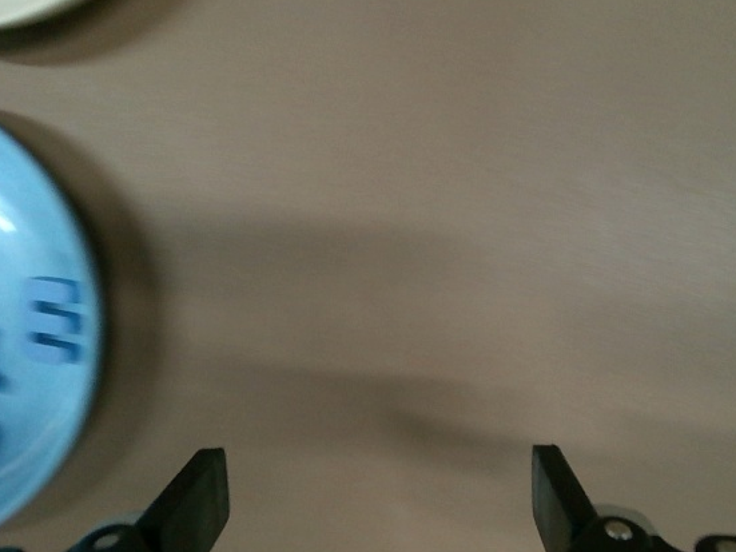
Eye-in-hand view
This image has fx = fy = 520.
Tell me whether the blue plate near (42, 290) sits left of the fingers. yes
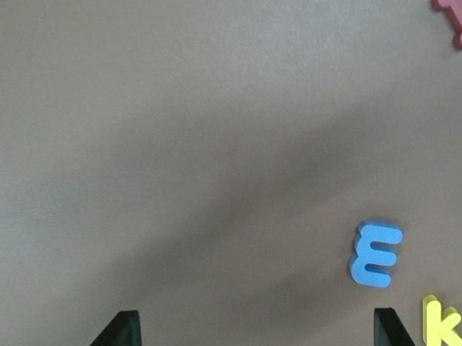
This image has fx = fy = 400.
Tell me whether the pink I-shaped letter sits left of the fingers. no
